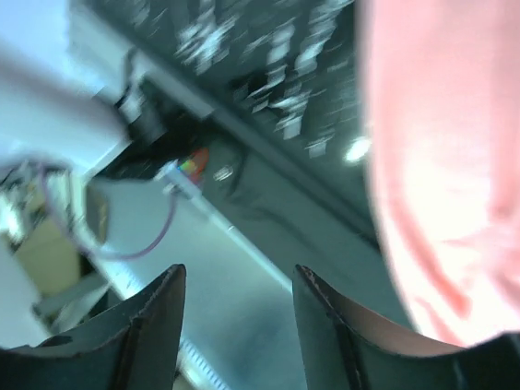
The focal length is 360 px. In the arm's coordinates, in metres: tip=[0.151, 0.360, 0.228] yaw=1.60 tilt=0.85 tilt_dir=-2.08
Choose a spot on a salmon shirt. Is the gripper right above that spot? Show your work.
Salmon shirt: at (451, 184)
Going straight down, the gripper lands at: (427, 161)
Gap right in the picture ≈ 0.021 m
Gap up in the picture ≈ -0.016 m
Picture right, in the arm's axes = (cos(yaw), sin(yaw)) = (cos(1.60), sin(1.60)) = (-0.029, 1.000)
Picture up, in the arm's axes = (-sin(yaw), cos(yaw)) = (-1.000, -0.029)
Move = gap right × picture right + gap up × picture up = 0.021 × (-0.029, 1.000) + (-0.016) × (-1.000, -0.029) = (0.015, 0.021) m
Goal = tip + move = (0.151, 0.360) + (0.015, 0.021) = (0.166, 0.381) m
Distance to move = √(0.015² + 0.021²) = 0.026 m
Lined up (within 0.02 m)? 0.026 ≥ 0.02, so no
